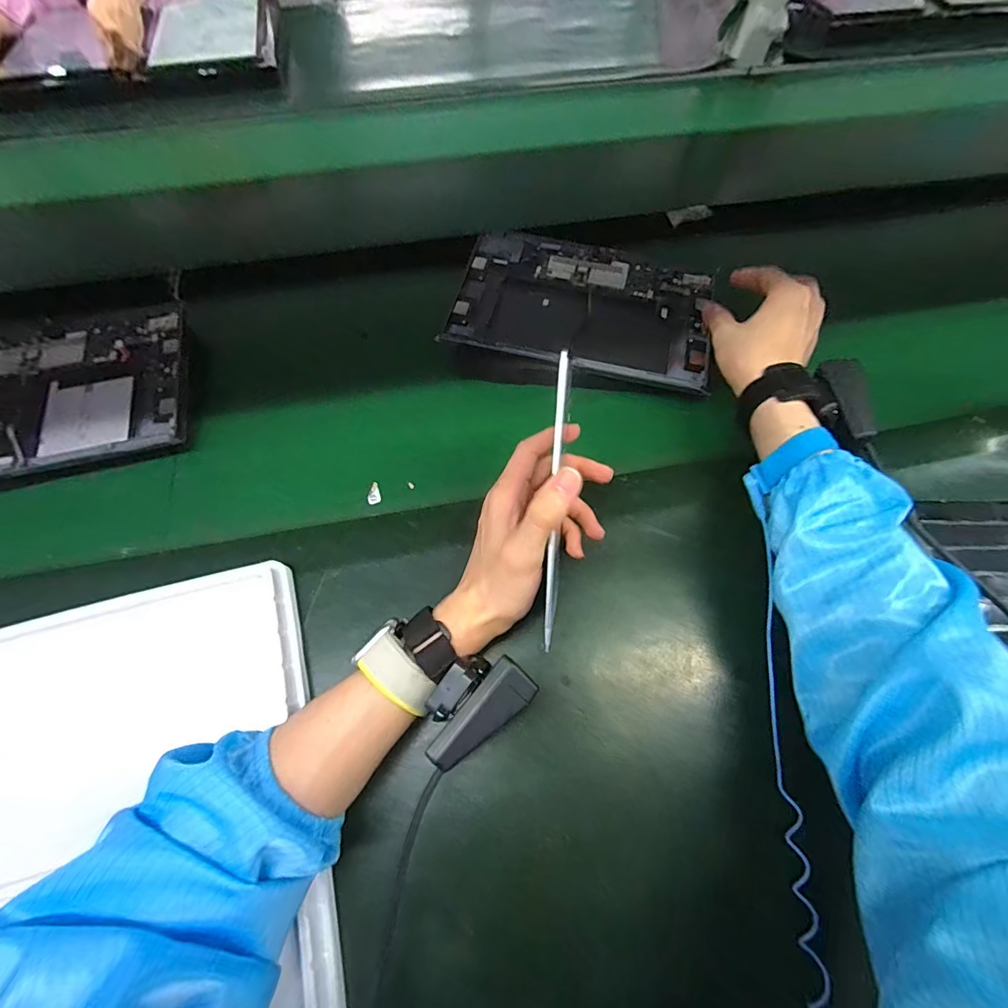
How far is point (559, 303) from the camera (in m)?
0.47
